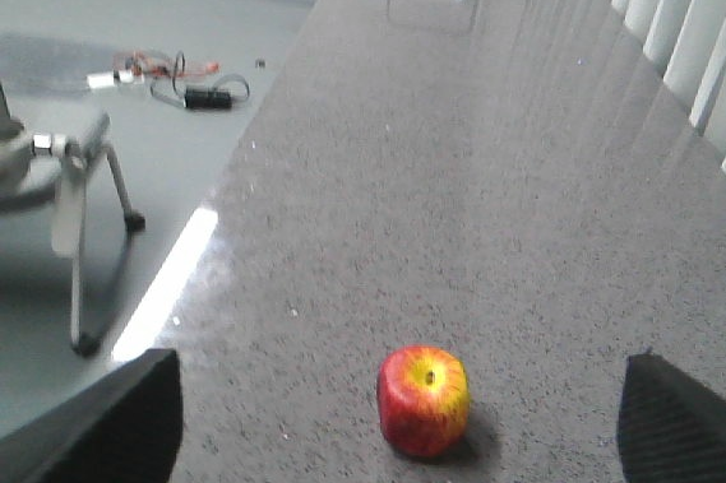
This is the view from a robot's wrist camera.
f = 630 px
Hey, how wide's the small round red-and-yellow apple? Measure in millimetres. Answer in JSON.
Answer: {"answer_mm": 64}
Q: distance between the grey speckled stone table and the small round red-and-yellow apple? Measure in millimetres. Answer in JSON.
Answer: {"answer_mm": 400}
